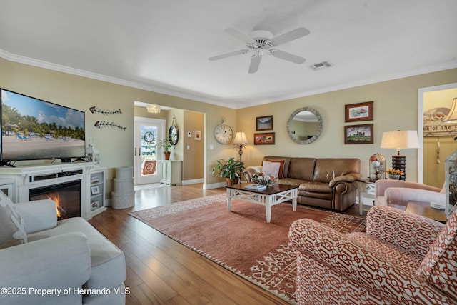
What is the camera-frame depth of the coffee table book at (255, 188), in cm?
335.0
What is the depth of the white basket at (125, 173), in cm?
381.6
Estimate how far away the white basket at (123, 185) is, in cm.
380.7
